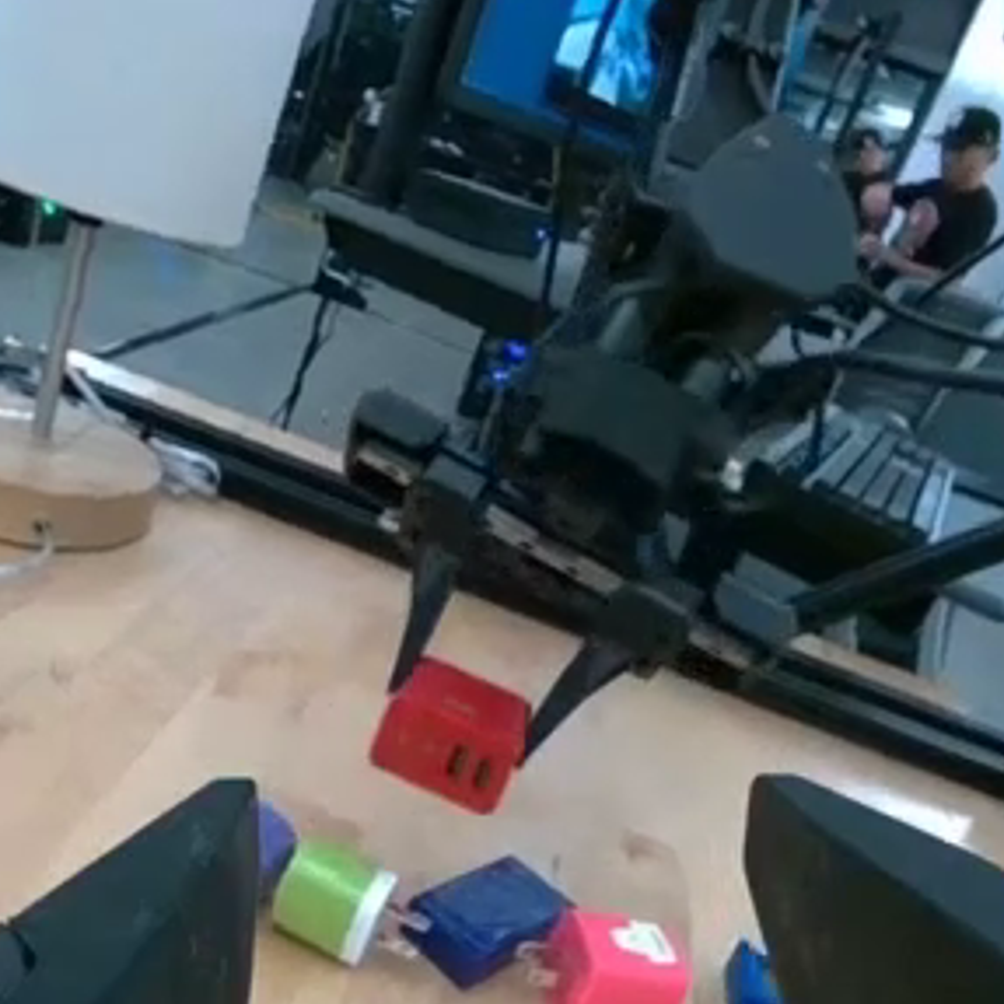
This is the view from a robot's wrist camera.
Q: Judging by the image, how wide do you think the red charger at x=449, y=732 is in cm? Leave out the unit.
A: 5
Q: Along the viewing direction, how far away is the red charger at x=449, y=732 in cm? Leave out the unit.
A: 37
